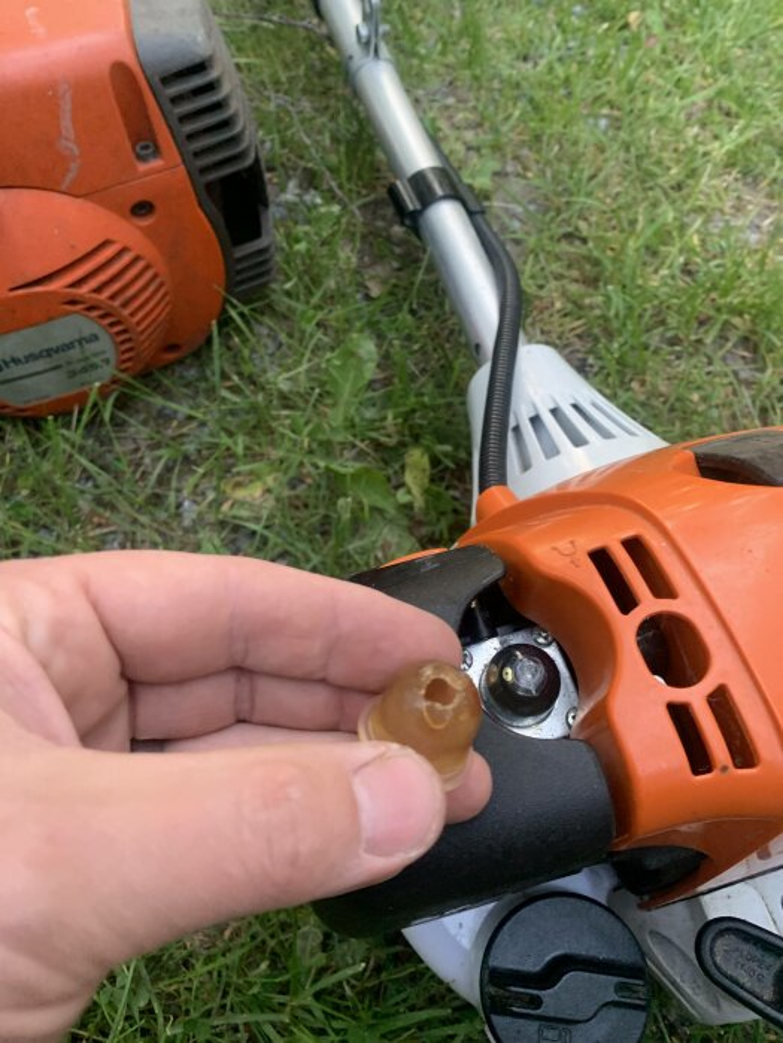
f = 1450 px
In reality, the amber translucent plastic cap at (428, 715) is 2 centimeters wide.
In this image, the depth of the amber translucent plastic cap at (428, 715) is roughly 30 centimeters.
